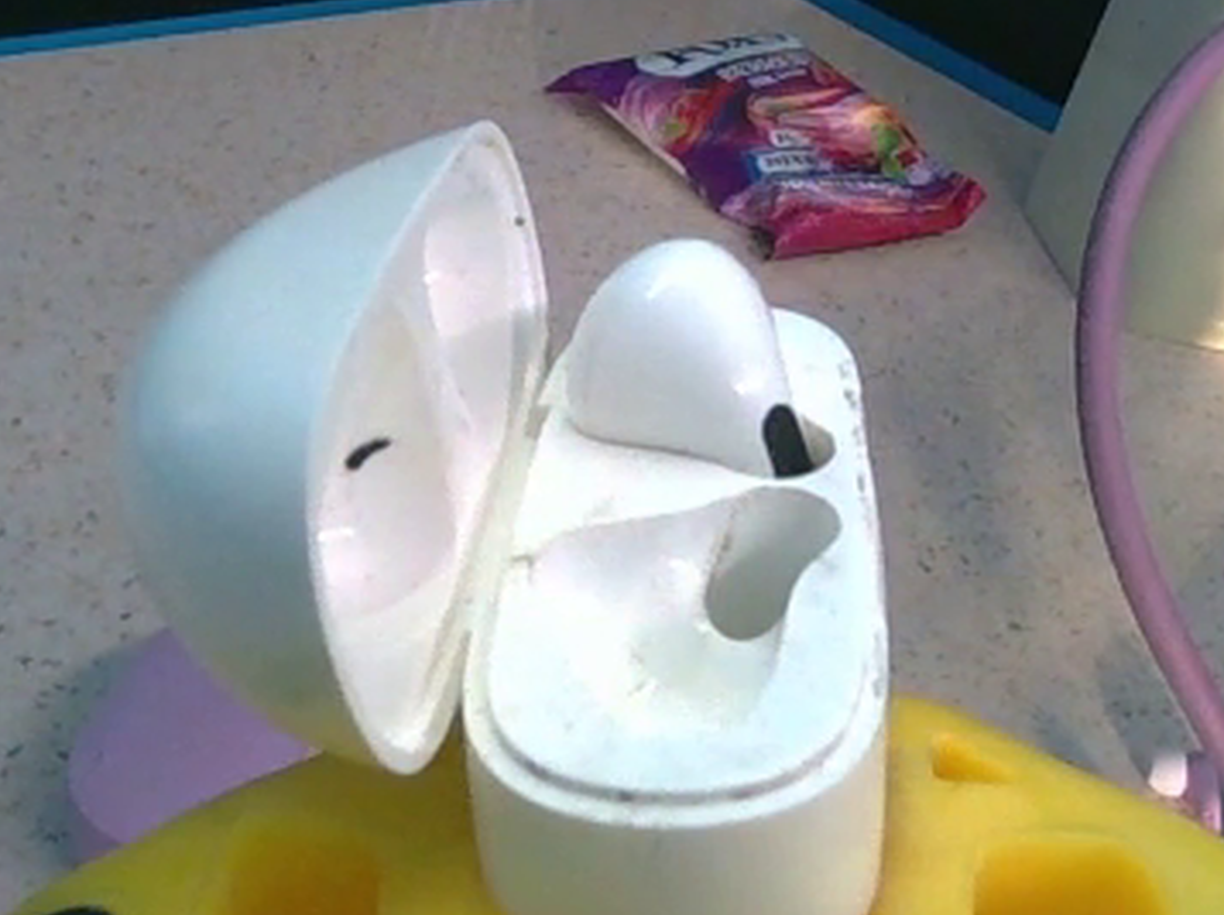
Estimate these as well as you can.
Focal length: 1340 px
The real width of the earbud at <673, 371> is roughly 0.5 inches.
The camera depth at the white charging case at <385, 536> is 2.6 inches.
The distance from the earbud at <673, 371> to the white charging case at <385, 536> is 0.8 inches.
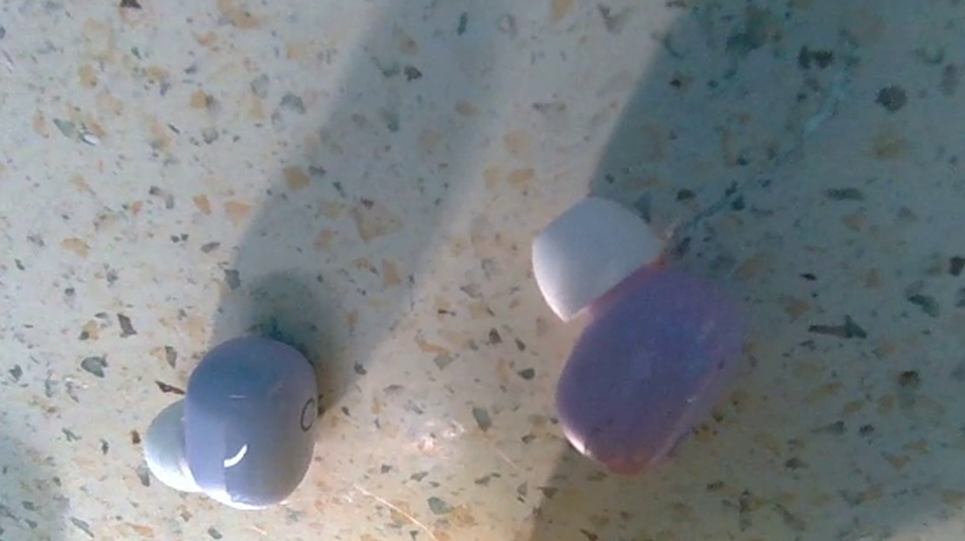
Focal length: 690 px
The real width of the lilac earbud at <235, 442> is roughly 0.6 inches.
The camera depth at the lilac earbud at <235, 442> is 3.1 inches.
